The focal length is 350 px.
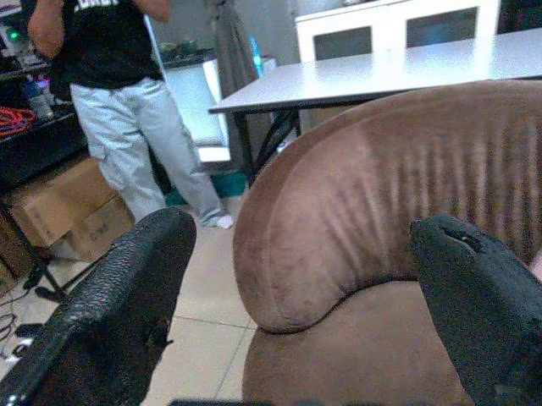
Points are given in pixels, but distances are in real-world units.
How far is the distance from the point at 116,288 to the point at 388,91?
81.5 cm

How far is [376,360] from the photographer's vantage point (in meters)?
0.56

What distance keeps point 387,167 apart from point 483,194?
0.573 ft

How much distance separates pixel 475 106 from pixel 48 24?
4.042ft

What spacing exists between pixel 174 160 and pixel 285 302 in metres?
0.97

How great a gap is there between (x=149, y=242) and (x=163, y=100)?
52.48 inches

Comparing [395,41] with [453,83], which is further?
[395,41]

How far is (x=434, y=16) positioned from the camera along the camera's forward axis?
1173mm

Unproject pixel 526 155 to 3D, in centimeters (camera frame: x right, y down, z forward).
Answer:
(43.0, -8.6, 59.3)

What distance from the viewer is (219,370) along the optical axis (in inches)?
40.62

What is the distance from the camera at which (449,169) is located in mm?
643

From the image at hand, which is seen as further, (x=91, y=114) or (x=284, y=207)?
(x=91, y=114)

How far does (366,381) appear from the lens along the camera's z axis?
532 mm

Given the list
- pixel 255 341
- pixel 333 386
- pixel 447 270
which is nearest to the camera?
pixel 447 270

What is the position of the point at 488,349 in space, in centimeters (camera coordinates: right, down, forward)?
(4.2, 2.9, 6.8)

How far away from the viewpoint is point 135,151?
4.294 ft

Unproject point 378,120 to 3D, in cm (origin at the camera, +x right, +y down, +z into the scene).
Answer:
(20.3, -16.8, 68.7)

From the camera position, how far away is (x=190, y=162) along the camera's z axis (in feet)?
4.71

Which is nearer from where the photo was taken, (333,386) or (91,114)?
(333,386)

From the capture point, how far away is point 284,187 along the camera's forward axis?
2.076 feet

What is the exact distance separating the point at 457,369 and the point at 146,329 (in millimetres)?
71

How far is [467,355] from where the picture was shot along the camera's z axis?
0.08m

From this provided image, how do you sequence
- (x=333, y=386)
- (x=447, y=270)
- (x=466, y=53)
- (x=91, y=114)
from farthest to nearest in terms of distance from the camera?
1. (x=91, y=114)
2. (x=466, y=53)
3. (x=333, y=386)
4. (x=447, y=270)
